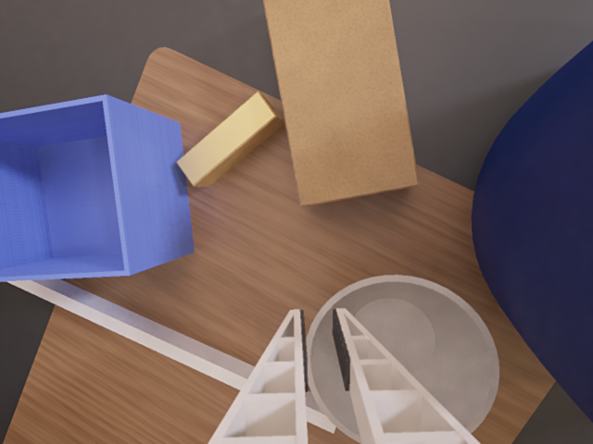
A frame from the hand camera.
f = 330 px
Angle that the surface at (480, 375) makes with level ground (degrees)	63
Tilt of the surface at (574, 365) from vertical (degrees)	2
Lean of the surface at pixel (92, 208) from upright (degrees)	90
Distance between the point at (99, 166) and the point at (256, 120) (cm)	11.5
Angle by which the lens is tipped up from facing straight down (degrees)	12
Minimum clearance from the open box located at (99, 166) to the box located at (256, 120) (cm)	0.5
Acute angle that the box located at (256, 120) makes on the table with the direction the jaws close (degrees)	36
